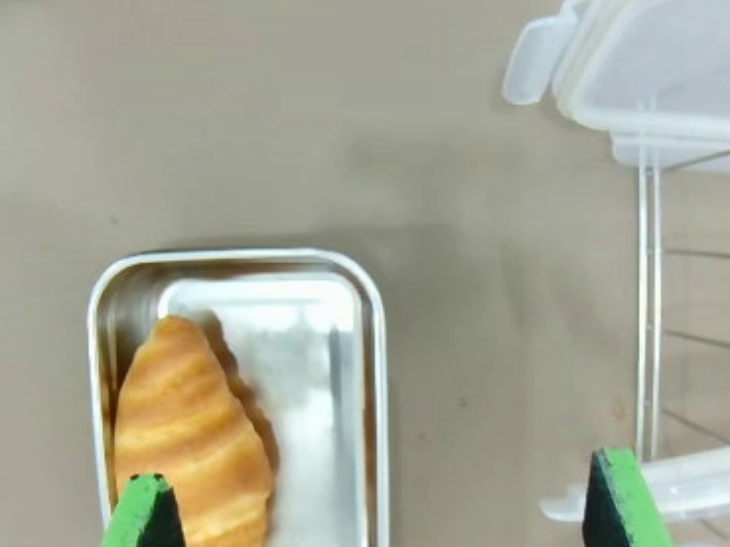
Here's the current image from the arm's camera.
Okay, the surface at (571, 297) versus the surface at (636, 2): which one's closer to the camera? The surface at (636, 2).
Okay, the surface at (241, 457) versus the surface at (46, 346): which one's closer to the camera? The surface at (241, 457).
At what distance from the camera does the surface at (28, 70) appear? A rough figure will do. 35 centimetres.
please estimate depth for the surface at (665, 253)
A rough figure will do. 33 centimetres.
